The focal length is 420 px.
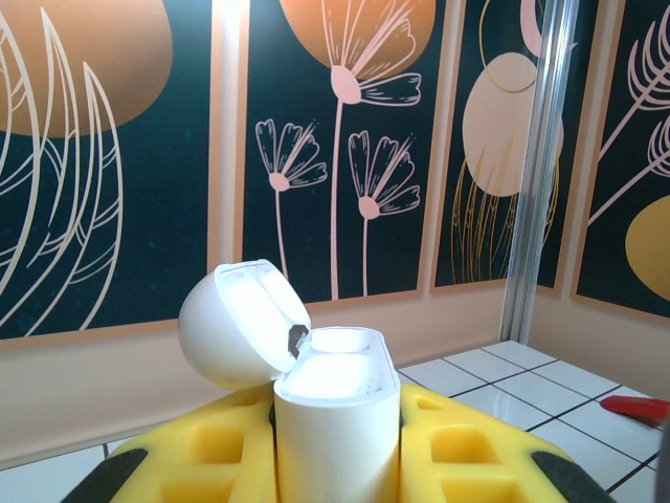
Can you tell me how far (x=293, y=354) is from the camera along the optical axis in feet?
0.257

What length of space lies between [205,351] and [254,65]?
18.61 inches

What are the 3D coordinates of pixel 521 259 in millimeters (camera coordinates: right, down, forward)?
(376, 11, 822)

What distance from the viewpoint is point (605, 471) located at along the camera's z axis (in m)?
0.437

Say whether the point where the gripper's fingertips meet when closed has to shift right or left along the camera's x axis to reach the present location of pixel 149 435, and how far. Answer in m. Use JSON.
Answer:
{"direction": "left", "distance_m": 0.033}

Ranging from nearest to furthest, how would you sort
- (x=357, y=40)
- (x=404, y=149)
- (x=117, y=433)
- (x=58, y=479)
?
(x=58, y=479)
(x=117, y=433)
(x=357, y=40)
(x=404, y=149)

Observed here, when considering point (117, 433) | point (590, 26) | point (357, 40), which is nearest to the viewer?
point (117, 433)

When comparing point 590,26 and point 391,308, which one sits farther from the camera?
point 590,26

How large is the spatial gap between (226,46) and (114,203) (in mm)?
212

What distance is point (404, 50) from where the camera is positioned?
1.941ft

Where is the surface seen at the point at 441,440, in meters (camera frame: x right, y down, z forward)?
(0.018, 0.032, 0.070)

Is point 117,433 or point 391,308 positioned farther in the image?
point 391,308

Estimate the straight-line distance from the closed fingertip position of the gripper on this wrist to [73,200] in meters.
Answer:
0.416

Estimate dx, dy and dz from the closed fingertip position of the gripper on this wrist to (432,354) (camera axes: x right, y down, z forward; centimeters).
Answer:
(17.9, 14.8, 65.5)

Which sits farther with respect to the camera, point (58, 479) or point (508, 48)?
point (508, 48)

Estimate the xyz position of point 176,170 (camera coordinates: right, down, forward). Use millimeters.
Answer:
(-173, -92, 455)

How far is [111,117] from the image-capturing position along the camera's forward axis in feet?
1.352

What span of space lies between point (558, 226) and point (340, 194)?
0.466 m

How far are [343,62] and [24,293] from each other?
451 millimetres

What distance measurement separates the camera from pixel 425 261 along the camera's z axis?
0.696m

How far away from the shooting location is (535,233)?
80.2cm

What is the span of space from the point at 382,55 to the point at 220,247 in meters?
0.346

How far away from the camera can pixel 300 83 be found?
51.5 cm

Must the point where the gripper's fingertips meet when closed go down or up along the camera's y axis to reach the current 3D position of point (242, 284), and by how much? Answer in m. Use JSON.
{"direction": "up", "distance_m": 0.028}

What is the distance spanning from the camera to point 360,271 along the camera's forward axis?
24.51 inches

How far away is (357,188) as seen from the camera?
1.943ft

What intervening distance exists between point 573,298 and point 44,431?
0.825m
